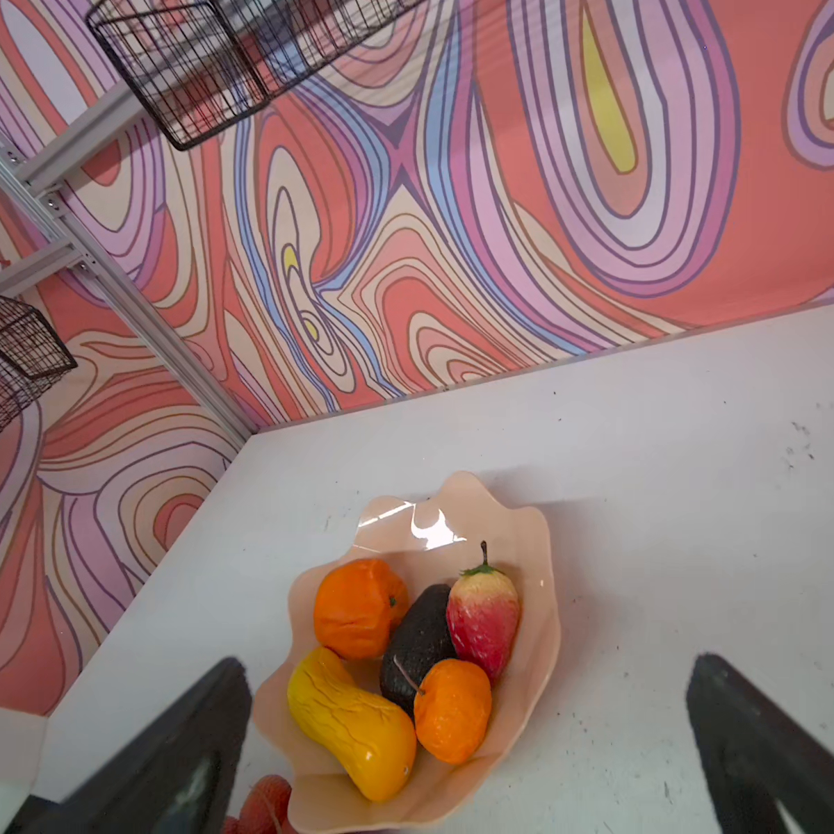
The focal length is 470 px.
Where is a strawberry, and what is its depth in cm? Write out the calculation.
Pixel: (486, 603)
Edges: (448, 602), (518, 620)
Span in pixels = sqrt((518 - 448)^2 + (620 - 602)^2) = 72 px
Real span ≈ 5.2 cm
Depth = focal length * real span / span in pixels = 470 * 5.2 / 72 = 33.9 cm
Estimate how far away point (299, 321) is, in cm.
72.2
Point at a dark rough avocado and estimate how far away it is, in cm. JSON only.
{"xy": [421, 644], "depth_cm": 34.4}
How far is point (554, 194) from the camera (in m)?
0.52
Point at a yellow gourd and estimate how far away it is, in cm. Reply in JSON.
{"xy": [347, 719], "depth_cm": 30.0}
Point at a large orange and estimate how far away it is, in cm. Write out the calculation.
Pixel: (361, 606)
Edges: (320, 585), (395, 627)
Span in pixels = sqrt((395 - 320)^2 + (627 - 585)^2) = 86 px
Real span ≈ 6.8 cm
Depth = focal length * real span / span in pixels = 470 * 6.8 / 86 = 37.2 cm
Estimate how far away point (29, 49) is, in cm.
56.1
